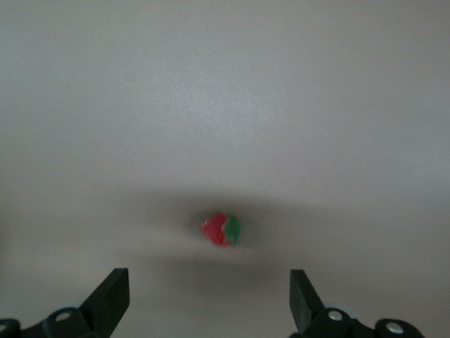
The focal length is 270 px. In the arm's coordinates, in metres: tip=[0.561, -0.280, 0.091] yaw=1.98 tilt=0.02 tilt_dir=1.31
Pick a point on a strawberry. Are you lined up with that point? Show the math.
Strawberry: at (221, 229)
Spot straight below the gripper: (214, 233)
Gap right in the picture ≈ 0.007 m
Gap up in the picture ≈ 0.004 m
Picture right, in the arm's axes = (cos(yaw), sin(yaw)) = (cos(1.98), sin(1.98)) = (-0.398, 0.917)
Picture up, in the arm's axes = (-sin(yaw), cos(yaw)) = (-0.917, -0.398)
Move = gap right × picture right + gap up × picture up = 0.007 × (-0.398, 0.917) + 0.004 × (-0.917, -0.398) = (-0.006, 0.005) m
Goal = tip + move = (0.561, -0.280) + (-0.006, 0.005) = (0.555, -0.275) m
Length of the move = √((-0.006)² + 0.005²) = 0.008 m
Lined up (within 0.02 m)? 0.008 < 0.02, so yes
